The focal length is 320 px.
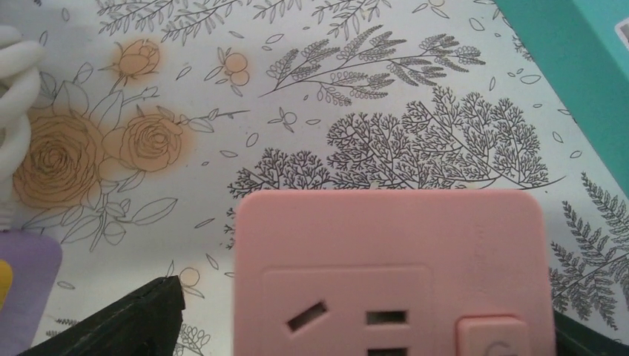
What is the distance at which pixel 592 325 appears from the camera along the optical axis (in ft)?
0.483

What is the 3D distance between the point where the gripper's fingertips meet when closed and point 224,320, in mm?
63

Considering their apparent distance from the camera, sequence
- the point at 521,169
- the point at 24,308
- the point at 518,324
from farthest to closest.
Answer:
the point at 521,169
the point at 24,308
the point at 518,324

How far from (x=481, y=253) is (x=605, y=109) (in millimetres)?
139

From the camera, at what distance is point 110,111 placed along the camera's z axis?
5.62 inches

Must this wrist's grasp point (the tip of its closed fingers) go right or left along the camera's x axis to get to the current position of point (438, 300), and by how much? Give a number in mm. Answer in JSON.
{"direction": "right", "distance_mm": 20}

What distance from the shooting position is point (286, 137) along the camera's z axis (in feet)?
0.484

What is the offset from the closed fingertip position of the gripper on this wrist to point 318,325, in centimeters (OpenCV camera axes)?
(-0.1, -0.8, -3.9)

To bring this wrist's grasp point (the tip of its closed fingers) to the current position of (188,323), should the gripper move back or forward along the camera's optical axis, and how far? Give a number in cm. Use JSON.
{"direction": "forward", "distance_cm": 3.9}

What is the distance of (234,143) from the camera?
0.145 m

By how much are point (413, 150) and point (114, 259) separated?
0.462 ft

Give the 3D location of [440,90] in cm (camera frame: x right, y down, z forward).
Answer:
(6.1, -4.2, 15.6)

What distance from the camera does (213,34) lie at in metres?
0.151

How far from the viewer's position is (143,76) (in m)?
0.146

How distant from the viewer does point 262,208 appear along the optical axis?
5.8cm

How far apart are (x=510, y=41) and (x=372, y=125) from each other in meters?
0.086

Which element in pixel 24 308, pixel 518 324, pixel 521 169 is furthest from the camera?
pixel 521 169

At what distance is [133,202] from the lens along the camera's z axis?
0.455 ft

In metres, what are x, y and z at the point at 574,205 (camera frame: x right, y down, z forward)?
(0.125, 0.014, 0.154)

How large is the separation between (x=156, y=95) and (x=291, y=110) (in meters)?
0.061

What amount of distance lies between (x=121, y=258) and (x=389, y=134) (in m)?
0.131

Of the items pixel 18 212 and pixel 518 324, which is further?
pixel 18 212

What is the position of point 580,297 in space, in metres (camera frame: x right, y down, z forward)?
(0.124, 0.056, 0.148)

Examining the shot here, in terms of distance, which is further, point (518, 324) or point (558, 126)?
point (558, 126)

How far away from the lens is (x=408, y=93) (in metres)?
0.155

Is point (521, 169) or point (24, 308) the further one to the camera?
point (521, 169)
